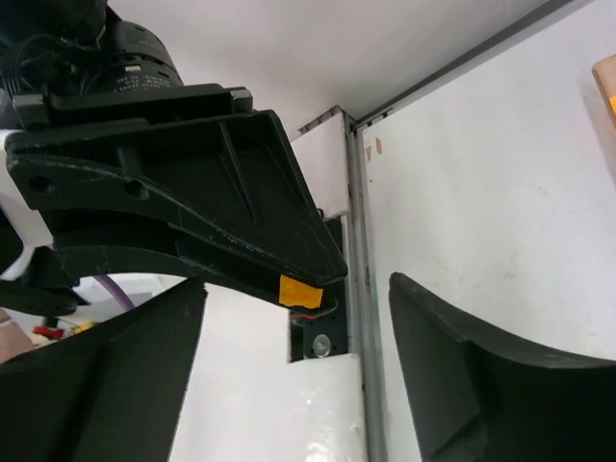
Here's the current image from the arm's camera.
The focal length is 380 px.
front-most of the surface at 141,102, the surface at 36,434:
The surface at 36,434.
distance to the surface at 212,379 minus distance to the surface at 85,99:
524 millimetres.
lens-to-surface at 263,366 distance:
593 millimetres.
